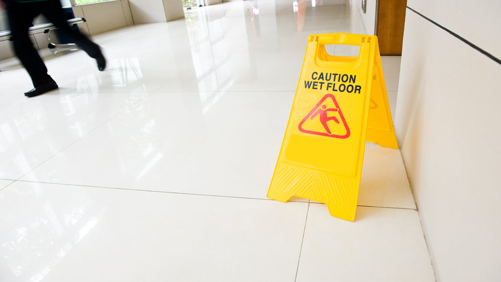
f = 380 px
Which one's nearer, the black shoe at x=42, y=89 or the yellow caution sign at x=334, y=124?

the yellow caution sign

How big is the yellow caution sign at x=334, y=124 along its longest side in m?

roughly 0.58 m

The black shoe at x=42, y=89: how long in m?

roughly 0.26 m

